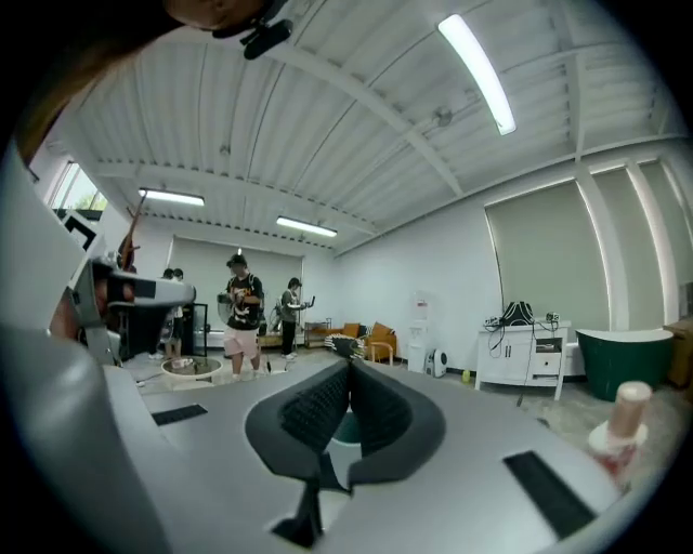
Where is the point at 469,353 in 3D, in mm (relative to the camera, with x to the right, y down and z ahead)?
(1960, 1247, 2171)

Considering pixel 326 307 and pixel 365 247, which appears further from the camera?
pixel 326 307

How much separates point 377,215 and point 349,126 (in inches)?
87.00

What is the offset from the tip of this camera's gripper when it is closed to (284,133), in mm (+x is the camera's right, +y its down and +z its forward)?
(-816, -1881, 1508)

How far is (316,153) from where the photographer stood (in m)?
1.978

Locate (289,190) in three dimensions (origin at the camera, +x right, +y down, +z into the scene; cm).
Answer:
(-110.2, -160.1, 275.4)

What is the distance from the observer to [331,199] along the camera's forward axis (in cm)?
306.7

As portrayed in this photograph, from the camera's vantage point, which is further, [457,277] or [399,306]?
[399,306]

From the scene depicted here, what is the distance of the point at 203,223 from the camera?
3514mm

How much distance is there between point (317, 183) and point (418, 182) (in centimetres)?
176.4

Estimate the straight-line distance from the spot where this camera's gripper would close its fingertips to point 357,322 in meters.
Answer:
4.659

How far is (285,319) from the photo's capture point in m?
3.898

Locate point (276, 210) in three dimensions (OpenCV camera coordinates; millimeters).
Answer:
(-1625, -1496, 3370)

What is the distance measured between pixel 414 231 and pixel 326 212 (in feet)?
6.378

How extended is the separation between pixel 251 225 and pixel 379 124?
3.853 metres

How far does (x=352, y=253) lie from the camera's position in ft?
17.023

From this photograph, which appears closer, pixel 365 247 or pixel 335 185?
pixel 335 185

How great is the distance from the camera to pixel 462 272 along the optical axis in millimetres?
2493

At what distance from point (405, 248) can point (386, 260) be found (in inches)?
24.07

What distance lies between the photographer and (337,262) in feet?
19.471

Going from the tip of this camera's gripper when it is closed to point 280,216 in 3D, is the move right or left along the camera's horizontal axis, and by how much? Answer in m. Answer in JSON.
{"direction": "left", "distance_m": 1.301}

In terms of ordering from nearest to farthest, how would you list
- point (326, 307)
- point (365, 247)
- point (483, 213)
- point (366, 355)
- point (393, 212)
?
point (483, 213), point (366, 355), point (393, 212), point (365, 247), point (326, 307)

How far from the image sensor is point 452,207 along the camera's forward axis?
2727 mm

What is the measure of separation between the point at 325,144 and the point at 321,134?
16.1cm

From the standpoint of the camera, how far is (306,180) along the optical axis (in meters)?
2.506

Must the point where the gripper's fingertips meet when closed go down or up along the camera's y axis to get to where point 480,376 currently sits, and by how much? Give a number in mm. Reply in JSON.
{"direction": "down", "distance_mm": 1169}

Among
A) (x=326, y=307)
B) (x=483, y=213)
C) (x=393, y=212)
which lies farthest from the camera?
(x=326, y=307)
